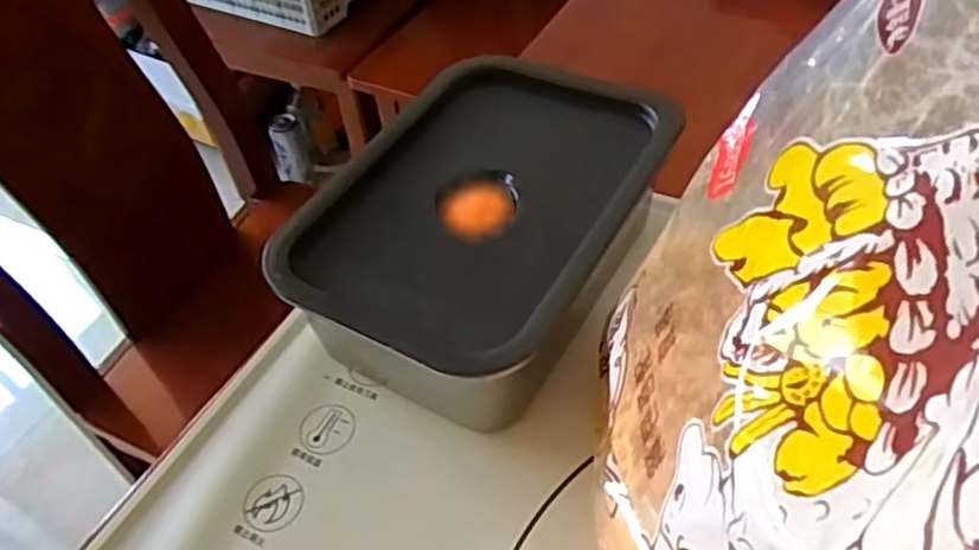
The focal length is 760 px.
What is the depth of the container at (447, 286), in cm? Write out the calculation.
Opposite edges: (561, 69), (362, 375)
Real size ≈ 20.8 cm
Size in pixels = √((561 − 362)² + (375 − 69)²) = 365 px
Distance = focal length × real size / size in pixels = 760 × 20.8 / 365 = 43.3 cm
